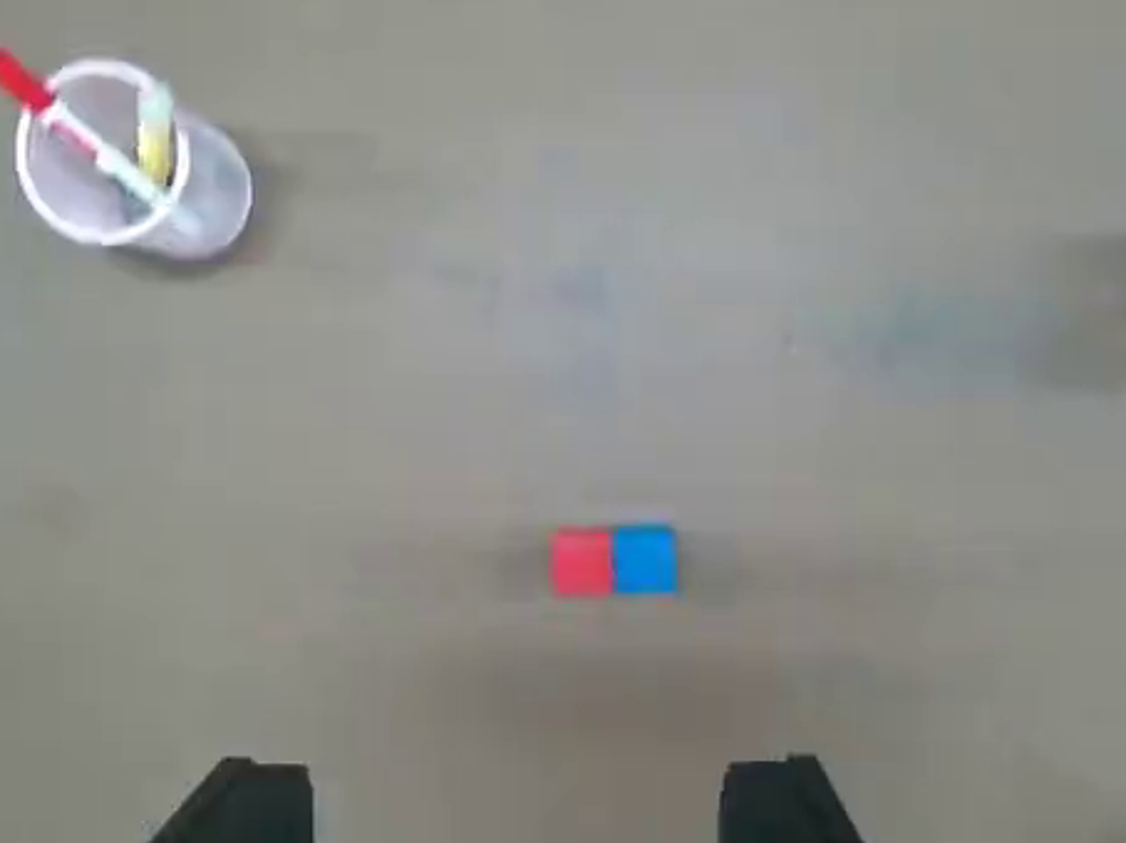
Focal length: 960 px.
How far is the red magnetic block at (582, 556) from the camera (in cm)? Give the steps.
Real span: about 3.9 cm
Opposite edges: (582, 529), (582, 596)
Apparent span = 596 - 529 = 67 px
Depth = focal length * real span / apparent span = 960 * 3.9 / 67 = 55.9 cm
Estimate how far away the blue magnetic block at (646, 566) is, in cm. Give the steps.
Real span: about 3.9 cm
Opposite edges: (646, 526), (646, 593)
Apparent span = 593 - 526 = 67 px
Depth = focal length * real span / apparent span = 960 * 3.9 / 67 = 55.9 cm
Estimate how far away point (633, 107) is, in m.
0.571
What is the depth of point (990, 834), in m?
0.604
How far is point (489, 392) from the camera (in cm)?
58.7
